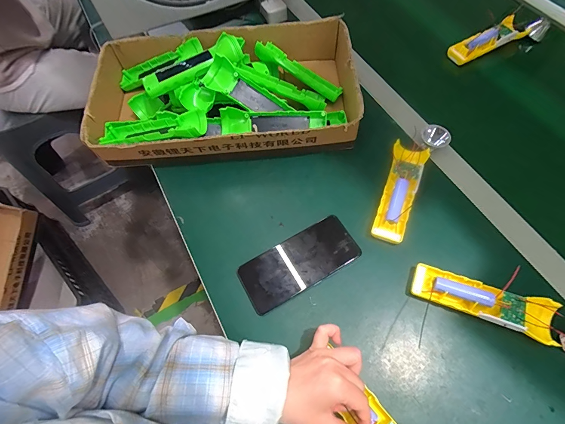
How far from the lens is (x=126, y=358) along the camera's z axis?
0.295 meters

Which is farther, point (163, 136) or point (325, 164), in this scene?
point (325, 164)

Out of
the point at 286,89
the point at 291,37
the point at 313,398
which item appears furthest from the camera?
the point at 291,37

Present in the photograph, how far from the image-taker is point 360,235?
1.462 ft

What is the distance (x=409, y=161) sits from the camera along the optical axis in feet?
1.513

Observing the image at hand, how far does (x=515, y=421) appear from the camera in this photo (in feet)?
1.121

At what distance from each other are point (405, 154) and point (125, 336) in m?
0.431

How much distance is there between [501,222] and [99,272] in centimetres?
128.6

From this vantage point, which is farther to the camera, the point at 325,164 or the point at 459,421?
the point at 325,164

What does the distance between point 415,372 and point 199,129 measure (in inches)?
16.97

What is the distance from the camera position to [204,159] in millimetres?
507

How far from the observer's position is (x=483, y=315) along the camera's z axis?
0.372 m

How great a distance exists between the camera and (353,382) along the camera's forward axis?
31.4 cm

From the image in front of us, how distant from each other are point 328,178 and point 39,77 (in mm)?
808

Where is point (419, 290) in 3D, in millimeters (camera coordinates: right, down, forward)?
(175, 101, 396)

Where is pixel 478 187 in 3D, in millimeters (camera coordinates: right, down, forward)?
(309, -39, 489)

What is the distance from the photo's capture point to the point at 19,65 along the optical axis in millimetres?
770

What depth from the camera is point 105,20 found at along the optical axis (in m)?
0.666

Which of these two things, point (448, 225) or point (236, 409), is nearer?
point (236, 409)

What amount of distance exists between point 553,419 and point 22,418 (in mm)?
501

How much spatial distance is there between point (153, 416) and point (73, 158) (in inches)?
56.86

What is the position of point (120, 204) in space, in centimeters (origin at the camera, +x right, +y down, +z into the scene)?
(-66.7, -2.9, 128.0)

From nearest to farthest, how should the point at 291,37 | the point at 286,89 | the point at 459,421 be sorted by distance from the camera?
the point at 459,421 < the point at 286,89 < the point at 291,37
